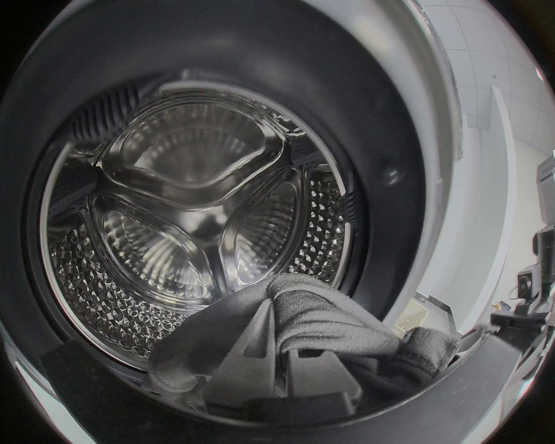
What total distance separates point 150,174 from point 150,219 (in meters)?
0.089

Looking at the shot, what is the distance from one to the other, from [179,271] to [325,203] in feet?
1.243

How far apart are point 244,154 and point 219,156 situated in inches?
2.05

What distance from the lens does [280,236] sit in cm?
39.5

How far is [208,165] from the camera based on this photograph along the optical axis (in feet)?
0.876

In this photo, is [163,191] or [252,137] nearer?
[163,191]

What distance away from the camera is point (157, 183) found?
23.4cm

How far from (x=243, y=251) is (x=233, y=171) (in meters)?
0.187

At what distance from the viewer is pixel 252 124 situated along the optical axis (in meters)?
0.279

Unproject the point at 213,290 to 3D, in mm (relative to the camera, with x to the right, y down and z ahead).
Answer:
(-166, 182, 349)

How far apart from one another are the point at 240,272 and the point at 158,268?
19.8 centimetres

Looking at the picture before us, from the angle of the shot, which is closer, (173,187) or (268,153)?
(173,187)

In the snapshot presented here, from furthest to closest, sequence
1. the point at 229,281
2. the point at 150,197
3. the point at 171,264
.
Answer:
the point at 229,281 > the point at 171,264 > the point at 150,197

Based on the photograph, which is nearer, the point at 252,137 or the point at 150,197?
the point at 150,197

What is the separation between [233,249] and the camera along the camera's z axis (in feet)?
1.102

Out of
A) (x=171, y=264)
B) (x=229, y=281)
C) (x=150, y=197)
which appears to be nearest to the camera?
(x=150, y=197)

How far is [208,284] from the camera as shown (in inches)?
13.36

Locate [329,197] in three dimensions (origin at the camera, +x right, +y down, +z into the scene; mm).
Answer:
(116, -54, 324)

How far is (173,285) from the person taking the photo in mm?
300

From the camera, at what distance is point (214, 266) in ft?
1.076

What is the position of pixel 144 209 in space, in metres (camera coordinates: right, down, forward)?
(-0.261, -0.022, 0.234)

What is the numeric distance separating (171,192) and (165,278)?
8.00 inches

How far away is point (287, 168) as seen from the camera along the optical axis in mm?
344
